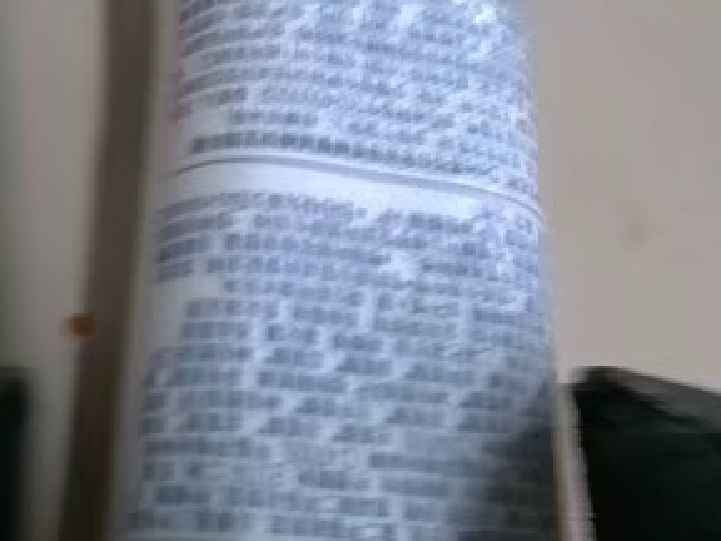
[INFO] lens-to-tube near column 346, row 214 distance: 3.6 inches
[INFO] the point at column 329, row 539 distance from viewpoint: 3.1 inches
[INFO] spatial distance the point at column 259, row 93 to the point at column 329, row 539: 1.7 inches
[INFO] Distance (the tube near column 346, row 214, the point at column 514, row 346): 0.8 inches
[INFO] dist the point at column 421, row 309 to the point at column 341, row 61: 1.0 inches
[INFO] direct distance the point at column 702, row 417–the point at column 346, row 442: 1.2 inches
